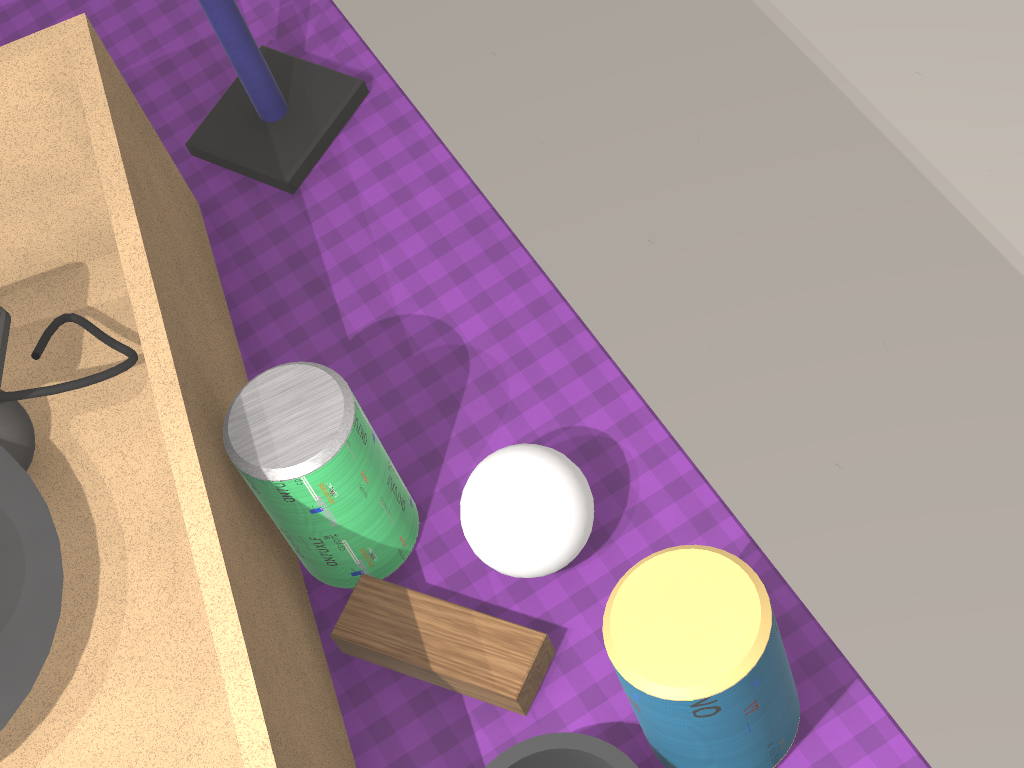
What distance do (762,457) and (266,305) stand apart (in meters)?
0.747

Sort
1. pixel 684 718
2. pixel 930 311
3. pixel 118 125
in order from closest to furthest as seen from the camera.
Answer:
pixel 684 718, pixel 118 125, pixel 930 311

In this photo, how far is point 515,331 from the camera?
1.135 meters

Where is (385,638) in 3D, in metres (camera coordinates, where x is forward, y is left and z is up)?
(1.028, 0.062, -0.126)

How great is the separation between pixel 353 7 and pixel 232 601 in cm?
144.9

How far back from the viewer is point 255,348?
46.12 inches

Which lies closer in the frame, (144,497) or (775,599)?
(775,599)

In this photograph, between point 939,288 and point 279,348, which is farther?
point 939,288

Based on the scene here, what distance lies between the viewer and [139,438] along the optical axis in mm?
1153

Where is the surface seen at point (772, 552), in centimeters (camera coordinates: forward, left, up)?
(178.0, -22.3, -14.4)

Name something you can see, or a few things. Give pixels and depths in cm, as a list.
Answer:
- ball [527,510]: 100.1 cm

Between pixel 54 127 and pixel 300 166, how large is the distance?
150 millimetres

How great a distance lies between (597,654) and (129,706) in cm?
24.3

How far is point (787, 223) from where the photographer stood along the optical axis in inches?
77.12

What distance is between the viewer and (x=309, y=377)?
998 mm

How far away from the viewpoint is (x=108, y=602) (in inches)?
43.32

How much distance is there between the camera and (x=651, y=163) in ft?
6.677

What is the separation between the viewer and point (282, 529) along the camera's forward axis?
1032mm
